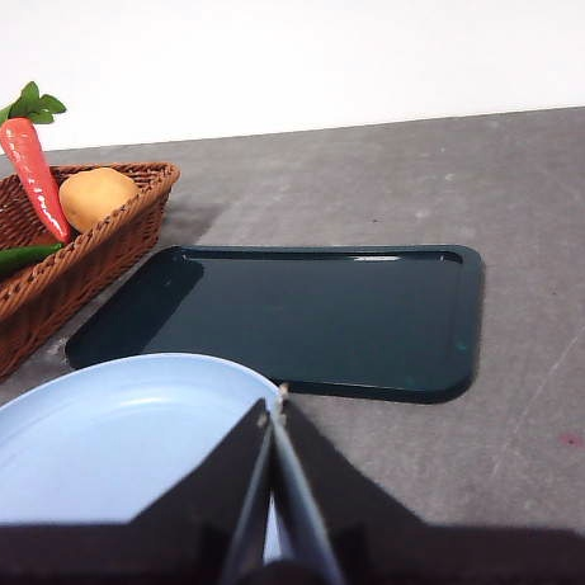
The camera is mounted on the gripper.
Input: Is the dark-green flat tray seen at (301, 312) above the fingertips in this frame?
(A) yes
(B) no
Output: A
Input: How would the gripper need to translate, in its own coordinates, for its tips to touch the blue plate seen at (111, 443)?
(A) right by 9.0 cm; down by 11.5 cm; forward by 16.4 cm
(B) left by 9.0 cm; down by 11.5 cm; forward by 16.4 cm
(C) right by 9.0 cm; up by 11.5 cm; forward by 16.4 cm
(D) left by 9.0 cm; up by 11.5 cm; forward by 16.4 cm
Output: B
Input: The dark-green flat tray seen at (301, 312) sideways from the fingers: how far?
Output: right by 1.9 cm
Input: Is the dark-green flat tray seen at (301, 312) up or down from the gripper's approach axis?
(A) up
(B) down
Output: B
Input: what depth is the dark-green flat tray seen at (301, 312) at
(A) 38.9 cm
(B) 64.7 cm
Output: A
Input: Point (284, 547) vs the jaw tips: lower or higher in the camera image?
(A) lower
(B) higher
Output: A
